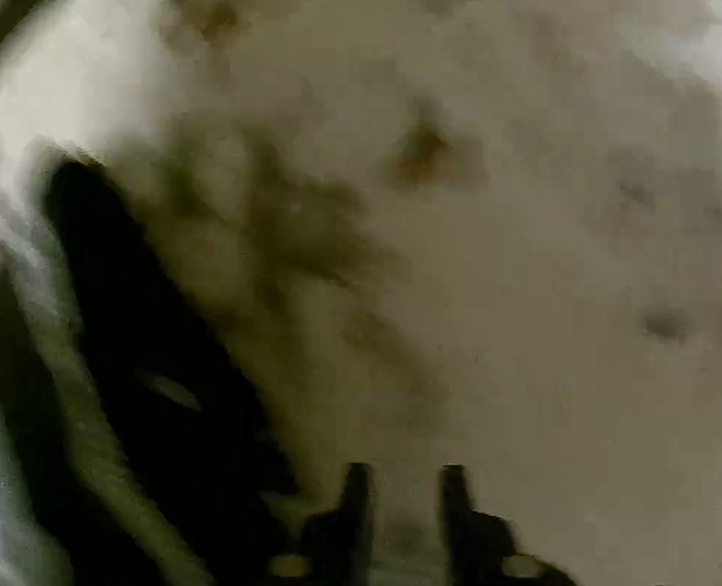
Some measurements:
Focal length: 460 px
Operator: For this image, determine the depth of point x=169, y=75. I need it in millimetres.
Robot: 194 mm.
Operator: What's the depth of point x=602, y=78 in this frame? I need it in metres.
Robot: 0.133 m.
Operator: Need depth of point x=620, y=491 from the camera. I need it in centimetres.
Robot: 13.6 cm.
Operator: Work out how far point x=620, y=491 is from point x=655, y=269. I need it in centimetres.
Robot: 8.2 cm.
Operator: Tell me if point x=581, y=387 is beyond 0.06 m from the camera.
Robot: Yes.
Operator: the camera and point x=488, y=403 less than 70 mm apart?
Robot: No.
